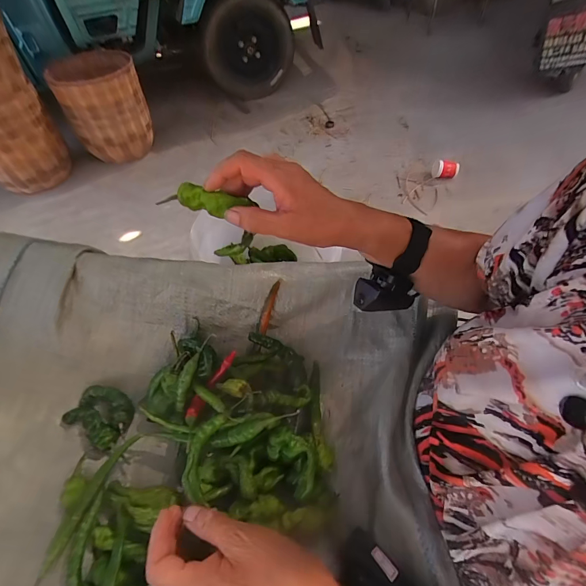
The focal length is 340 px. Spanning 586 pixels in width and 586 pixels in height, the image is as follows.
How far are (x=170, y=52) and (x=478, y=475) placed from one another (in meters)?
2.179

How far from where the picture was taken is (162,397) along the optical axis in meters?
0.381

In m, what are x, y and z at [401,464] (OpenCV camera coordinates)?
(0.108, 0.172, 0.344)

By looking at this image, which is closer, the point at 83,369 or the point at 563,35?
the point at 83,369

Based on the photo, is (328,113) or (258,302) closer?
(258,302)

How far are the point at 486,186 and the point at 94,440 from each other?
1616 mm

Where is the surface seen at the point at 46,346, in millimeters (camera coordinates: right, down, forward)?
(-285, 61, 397)

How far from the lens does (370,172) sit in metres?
1.556

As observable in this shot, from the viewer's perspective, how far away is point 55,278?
39.6 centimetres

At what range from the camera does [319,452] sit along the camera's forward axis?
1.191 ft

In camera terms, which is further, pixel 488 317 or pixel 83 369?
pixel 83 369

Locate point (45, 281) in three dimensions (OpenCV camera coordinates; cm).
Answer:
(-28.2, -1.3, 39.2)

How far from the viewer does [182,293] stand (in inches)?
16.91

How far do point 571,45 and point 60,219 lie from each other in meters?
2.448

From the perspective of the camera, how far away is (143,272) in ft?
1.374

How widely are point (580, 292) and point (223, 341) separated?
368mm

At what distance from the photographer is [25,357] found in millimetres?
394

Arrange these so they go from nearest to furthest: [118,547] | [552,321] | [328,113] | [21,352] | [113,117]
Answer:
[552,321]
[118,547]
[21,352]
[113,117]
[328,113]

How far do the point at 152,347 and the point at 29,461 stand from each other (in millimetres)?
167

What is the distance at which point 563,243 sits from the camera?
243 mm

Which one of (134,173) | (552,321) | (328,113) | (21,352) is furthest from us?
(328,113)

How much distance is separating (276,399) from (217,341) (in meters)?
0.124

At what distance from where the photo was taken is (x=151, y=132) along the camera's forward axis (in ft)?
5.270
